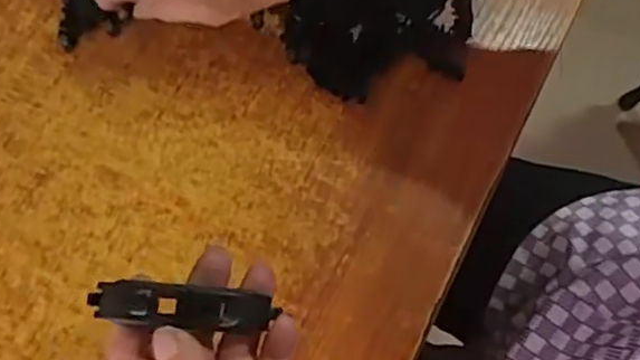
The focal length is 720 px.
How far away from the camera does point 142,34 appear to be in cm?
43.7

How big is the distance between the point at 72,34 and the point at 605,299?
0.353 metres

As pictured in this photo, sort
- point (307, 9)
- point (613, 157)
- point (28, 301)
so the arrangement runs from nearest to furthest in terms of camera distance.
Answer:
point (28, 301) → point (307, 9) → point (613, 157)

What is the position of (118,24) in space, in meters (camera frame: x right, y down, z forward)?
(-0.120, -0.093, 0.435)

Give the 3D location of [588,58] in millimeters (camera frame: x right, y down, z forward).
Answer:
(394, -178, 1046)

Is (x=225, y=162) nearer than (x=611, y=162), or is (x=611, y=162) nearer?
(x=225, y=162)

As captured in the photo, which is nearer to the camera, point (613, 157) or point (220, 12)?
point (220, 12)

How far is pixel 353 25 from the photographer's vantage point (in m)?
0.444

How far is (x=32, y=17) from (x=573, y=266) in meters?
0.370

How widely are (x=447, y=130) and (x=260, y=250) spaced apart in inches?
5.05

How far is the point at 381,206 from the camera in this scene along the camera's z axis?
39.8 cm

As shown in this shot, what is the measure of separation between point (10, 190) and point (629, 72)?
2.996 ft

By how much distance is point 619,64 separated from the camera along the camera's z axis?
3.422 feet

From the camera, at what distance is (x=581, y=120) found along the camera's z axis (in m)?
1.092

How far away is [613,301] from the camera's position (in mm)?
406

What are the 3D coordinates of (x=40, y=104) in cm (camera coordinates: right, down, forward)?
(-16.1, -4.3, 42.1)

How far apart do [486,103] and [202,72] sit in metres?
0.170

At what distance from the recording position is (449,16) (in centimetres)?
44.1

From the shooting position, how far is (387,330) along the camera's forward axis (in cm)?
37.5

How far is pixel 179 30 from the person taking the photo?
437 mm

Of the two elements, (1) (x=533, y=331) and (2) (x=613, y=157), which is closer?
(1) (x=533, y=331)

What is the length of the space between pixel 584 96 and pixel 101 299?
922 millimetres

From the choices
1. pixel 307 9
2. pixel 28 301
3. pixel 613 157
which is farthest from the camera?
pixel 613 157
